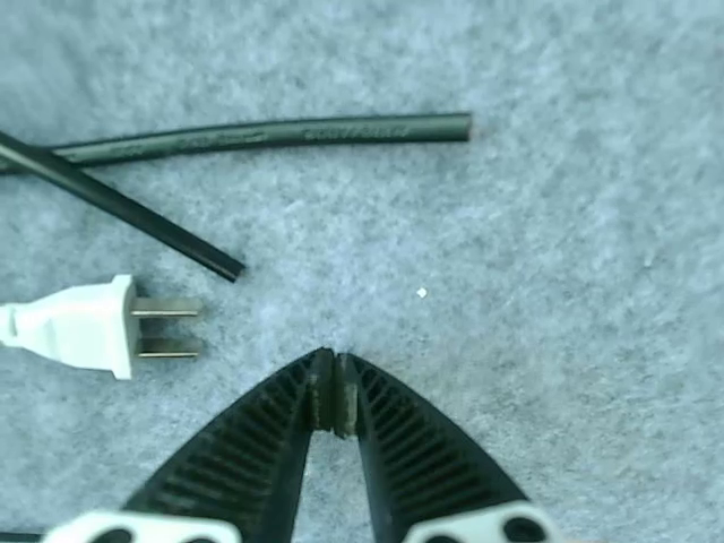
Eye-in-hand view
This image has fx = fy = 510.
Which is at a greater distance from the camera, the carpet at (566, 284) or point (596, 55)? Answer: The carpet at (566, 284)
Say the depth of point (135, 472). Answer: ~15.2 cm
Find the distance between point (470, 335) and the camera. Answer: ~12.6 cm
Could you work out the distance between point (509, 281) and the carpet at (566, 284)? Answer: ~1.4 cm
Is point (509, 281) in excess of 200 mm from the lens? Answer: No
